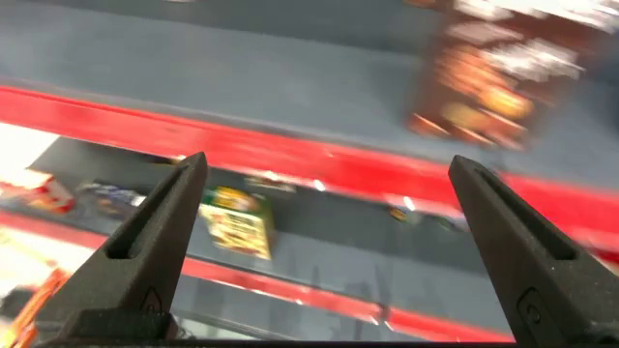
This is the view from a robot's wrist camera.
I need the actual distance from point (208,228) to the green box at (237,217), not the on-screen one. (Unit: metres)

0.167 m.

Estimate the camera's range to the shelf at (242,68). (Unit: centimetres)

31.0 cm.

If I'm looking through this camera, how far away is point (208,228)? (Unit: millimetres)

646 mm.

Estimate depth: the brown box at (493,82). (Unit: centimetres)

21.4 cm.

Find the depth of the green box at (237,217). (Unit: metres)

0.512 m.

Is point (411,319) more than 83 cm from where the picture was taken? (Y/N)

N.

